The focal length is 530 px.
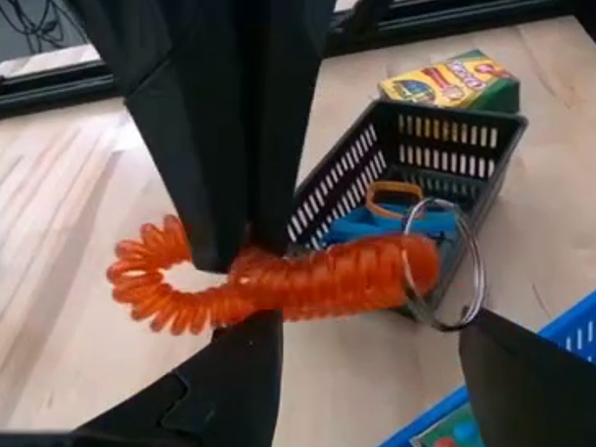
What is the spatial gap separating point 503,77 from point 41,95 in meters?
0.519

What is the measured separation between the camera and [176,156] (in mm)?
92

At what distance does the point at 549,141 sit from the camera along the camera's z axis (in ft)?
1.304

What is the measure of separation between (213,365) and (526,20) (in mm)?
572

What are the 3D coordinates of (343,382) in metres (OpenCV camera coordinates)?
(0.025, 0.088, 0.290)

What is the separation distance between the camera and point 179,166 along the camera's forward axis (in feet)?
0.303

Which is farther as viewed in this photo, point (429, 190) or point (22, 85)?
point (22, 85)

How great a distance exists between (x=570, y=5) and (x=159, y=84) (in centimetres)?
56.2

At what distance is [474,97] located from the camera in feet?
1.372

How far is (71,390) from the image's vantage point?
1.093ft

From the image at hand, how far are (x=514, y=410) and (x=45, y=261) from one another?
43.0cm

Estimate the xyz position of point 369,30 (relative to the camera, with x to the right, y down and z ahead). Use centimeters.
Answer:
(7.7, -20.6, 57.0)

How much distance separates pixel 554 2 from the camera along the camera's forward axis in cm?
52.7

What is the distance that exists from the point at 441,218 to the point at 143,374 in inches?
8.28

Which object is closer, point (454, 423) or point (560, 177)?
point (454, 423)

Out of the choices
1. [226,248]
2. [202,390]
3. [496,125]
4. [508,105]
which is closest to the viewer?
[202,390]

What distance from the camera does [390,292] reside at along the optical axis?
0.101 m

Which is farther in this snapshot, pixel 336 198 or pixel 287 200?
pixel 336 198

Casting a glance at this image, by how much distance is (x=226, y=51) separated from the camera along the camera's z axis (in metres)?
0.087

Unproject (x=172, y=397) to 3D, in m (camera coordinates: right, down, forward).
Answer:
(-0.016, 0.022, 0.069)

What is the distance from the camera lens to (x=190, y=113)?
8.5 centimetres

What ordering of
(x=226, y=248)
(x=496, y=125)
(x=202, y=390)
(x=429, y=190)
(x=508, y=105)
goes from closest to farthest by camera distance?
(x=202, y=390) < (x=226, y=248) < (x=496, y=125) < (x=429, y=190) < (x=508, y=105)

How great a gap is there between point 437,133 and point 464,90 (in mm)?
73
